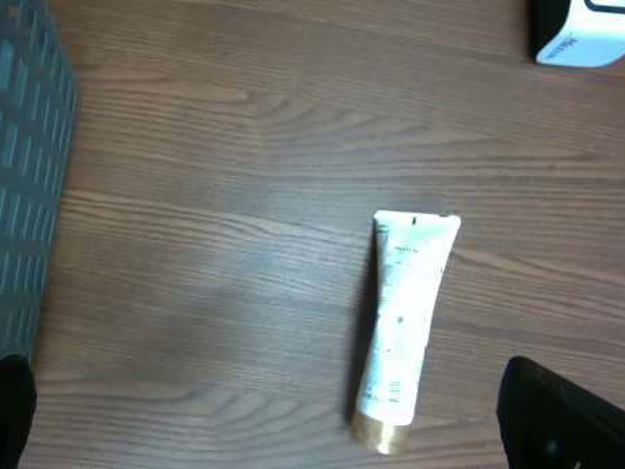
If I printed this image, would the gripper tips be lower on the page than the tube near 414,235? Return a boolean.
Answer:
True
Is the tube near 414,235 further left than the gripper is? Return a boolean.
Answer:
False
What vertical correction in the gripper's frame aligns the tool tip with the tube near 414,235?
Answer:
Down 11.2 centimeters
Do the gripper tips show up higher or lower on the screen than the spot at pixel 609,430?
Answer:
Higher
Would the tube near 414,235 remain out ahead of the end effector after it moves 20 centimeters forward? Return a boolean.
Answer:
True
